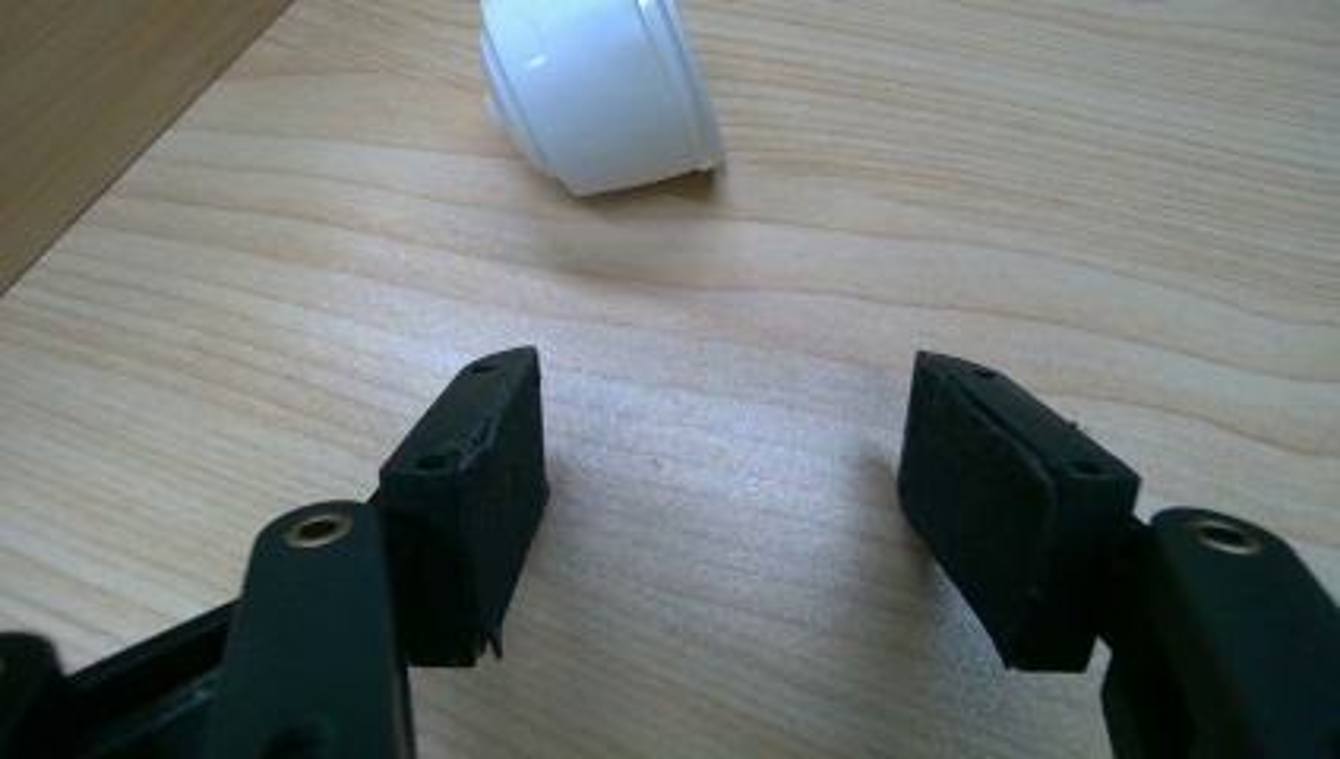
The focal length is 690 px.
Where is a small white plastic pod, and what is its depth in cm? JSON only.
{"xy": [602, 86], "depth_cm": 11.6}
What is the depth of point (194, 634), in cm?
6.2
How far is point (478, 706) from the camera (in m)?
0.093
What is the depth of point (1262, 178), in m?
0.143
